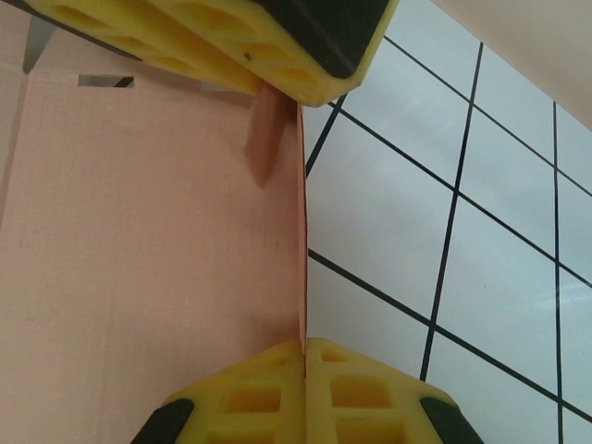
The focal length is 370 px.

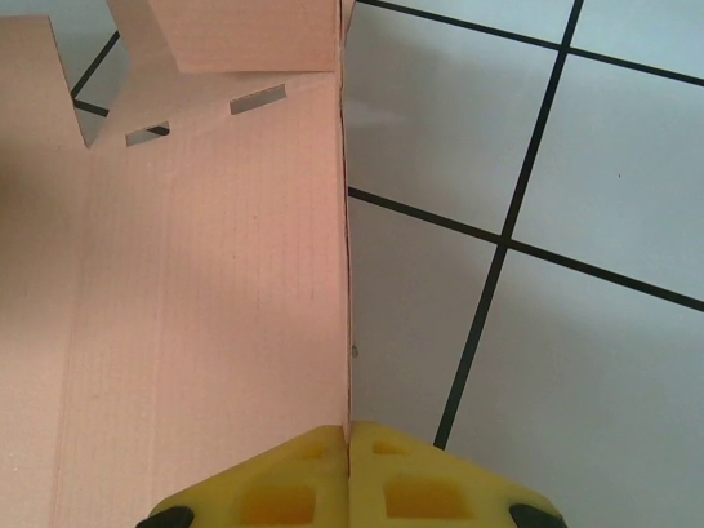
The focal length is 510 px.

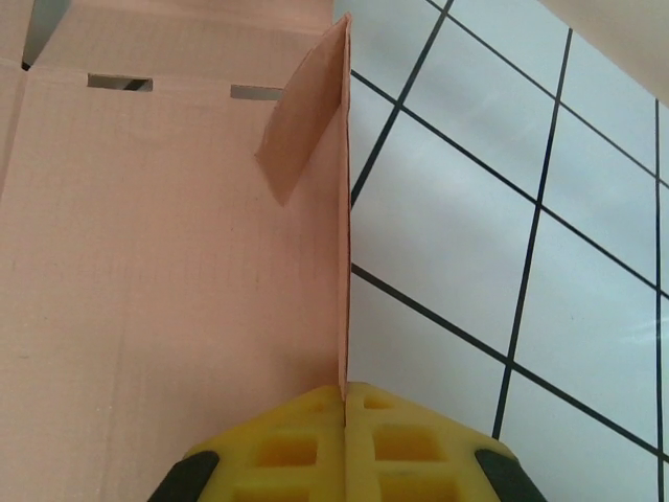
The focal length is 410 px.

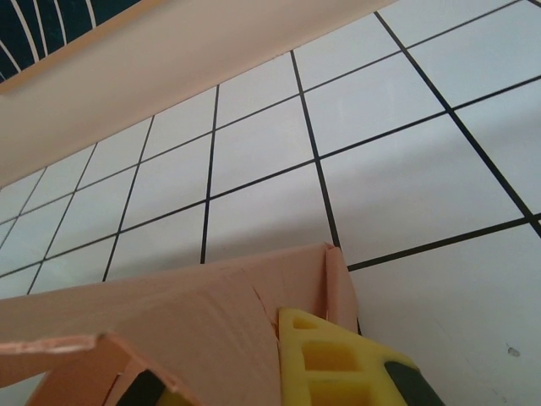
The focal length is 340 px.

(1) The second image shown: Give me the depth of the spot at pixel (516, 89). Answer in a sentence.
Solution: In camera coordinates, the spot at pixel (516, 89) has a depth of 22 cm.
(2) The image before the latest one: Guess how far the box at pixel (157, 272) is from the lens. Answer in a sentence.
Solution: The distance between the camera and the box at pixel (157, 272) comes out to 13 cm.
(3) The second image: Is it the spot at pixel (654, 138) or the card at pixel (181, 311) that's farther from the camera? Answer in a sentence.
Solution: Of the pair the spot at pixel (654, 138) and the card at pixel (181, 311), the one farther out is the spot at pixel (654, 138).
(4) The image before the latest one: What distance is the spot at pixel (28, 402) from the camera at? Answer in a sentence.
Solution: The spot at pixel (28, 402) appears at a camera distance of 11 cm.
